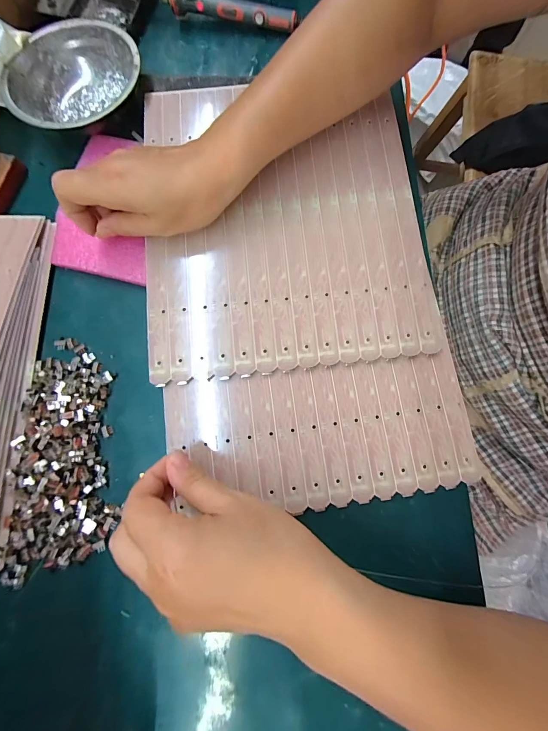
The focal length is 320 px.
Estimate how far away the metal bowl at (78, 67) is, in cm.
31.2
